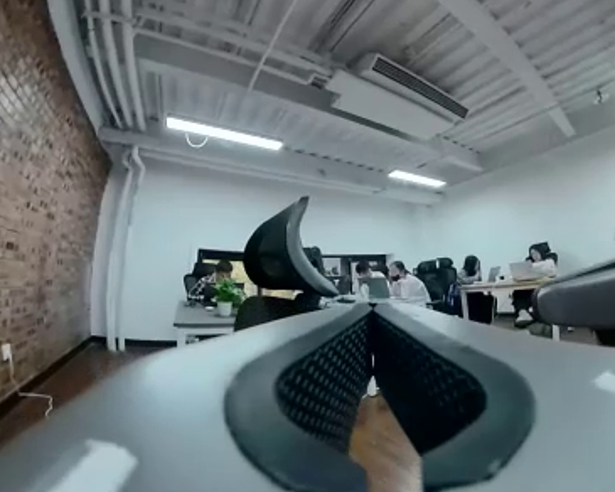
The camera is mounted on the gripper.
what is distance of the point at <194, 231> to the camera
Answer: 11.6 feet, roughly.
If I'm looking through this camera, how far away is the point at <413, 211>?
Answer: 17.4 feet, roughly.
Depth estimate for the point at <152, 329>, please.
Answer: 10.5 feet or so.
